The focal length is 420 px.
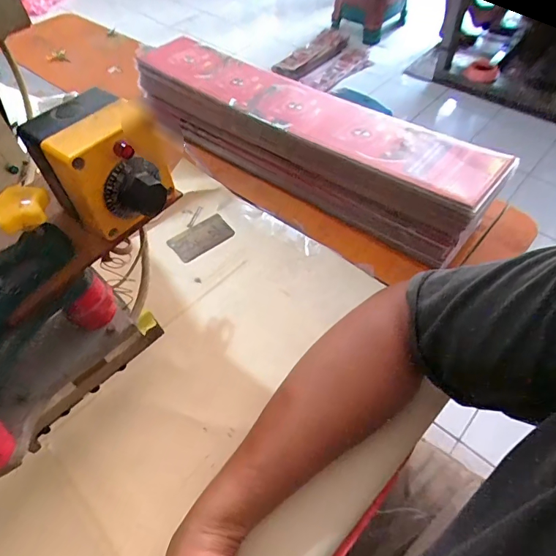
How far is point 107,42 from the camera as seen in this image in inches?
35.37

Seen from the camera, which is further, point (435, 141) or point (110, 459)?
point (435, 141)

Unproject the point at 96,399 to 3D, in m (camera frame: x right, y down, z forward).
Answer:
(-0.183, 0.123, 0.425)

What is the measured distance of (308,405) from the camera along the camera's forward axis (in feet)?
1.176

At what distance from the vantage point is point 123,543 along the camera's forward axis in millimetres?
359

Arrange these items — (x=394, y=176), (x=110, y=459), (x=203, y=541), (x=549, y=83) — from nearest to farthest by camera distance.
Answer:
(x=203, y=541), (x=110, y=459), (x=394, y=176), (x=549, y=83)

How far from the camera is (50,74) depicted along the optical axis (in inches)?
34.00

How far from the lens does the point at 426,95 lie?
7.572ft

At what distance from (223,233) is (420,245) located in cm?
24.9

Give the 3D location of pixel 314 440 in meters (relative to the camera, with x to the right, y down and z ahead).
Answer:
(0.031, 0.138, 0.357)

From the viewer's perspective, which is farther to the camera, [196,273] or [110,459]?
[196,273]

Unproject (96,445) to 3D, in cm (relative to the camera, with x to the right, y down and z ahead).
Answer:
(-17.4, 16.0, 40.3)

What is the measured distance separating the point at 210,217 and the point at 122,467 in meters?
0.322

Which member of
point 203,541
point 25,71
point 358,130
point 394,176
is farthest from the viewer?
point 25,71

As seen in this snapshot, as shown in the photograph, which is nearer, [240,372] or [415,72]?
[240,372]

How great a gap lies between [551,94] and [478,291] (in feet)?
7.392

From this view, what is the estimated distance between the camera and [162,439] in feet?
1.328

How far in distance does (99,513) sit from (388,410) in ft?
0.897

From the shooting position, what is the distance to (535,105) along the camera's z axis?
206.2 centimetres

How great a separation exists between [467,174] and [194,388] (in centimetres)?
36.8

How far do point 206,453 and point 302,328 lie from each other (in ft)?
0.533

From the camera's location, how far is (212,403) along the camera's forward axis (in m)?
0.421

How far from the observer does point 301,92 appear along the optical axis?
0.580 m
